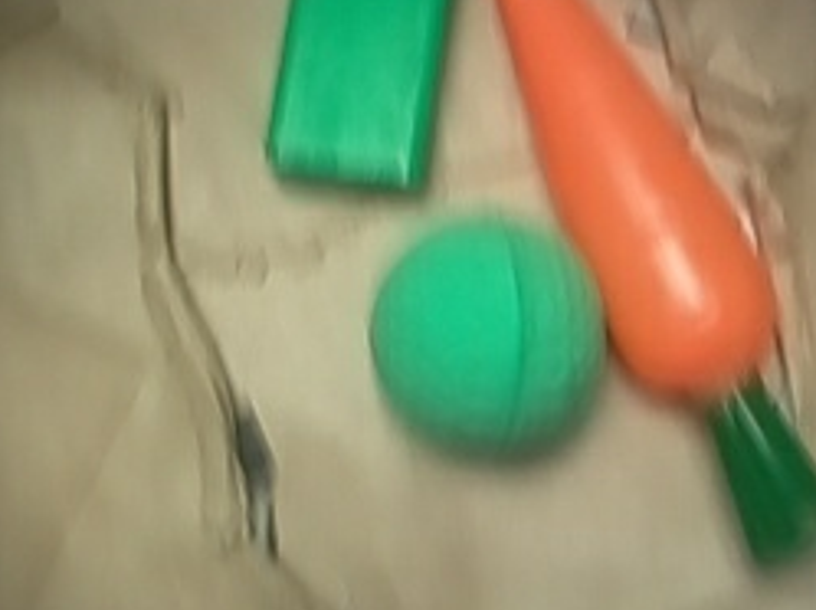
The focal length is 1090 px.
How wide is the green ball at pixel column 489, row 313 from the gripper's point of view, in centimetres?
About 3.9 centimetres
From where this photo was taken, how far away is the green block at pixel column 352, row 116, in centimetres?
About 19.6 centimetres
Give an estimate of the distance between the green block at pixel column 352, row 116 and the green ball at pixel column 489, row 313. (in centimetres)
About 4.9 centimetres
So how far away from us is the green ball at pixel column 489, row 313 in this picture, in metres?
About 0.174 metres
